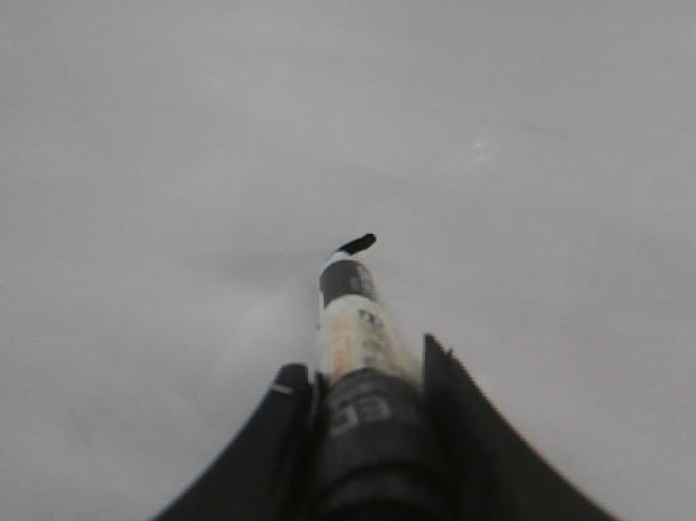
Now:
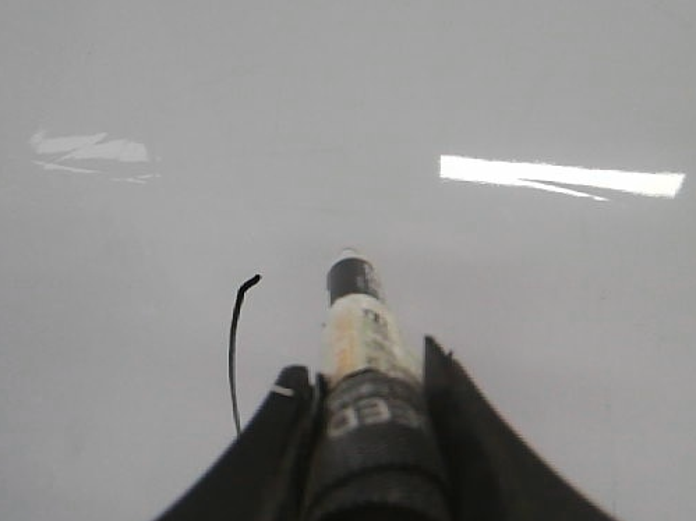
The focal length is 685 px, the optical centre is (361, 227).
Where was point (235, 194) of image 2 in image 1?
[304, 62]
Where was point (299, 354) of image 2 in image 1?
hidden
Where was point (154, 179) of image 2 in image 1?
[137, 11]
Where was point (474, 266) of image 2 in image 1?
out of view
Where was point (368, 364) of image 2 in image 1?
moved
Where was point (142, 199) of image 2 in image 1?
[119, 53]
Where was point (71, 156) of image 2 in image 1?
out of view
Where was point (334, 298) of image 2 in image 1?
moved
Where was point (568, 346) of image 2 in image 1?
out of view
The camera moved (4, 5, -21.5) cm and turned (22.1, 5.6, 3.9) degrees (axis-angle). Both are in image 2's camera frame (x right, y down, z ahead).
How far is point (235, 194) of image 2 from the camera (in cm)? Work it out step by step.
Match in image 1: (304, 62)
Lens distortion: small
With the camera's turn undone = (304, 62) rotated by (-22.1, -5.6, -3.9) degrees = (234, 336)
Disparity in y = 336 - 194 = 142 px
Pixels from centre = 336 - 227 = 109 px
Depth = (focal length * move down - pixels from centre * move ahead) / disparity = (685 * 5 - 109 * (-21.5)) / 142 = (3425 - (-2343.5)) / 142 = 5768.5 / 142 = 40.6 cm
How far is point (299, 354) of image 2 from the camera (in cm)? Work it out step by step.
Match in image 1: hidden, so can't triangulate
Depth ≈ 39.7 cm
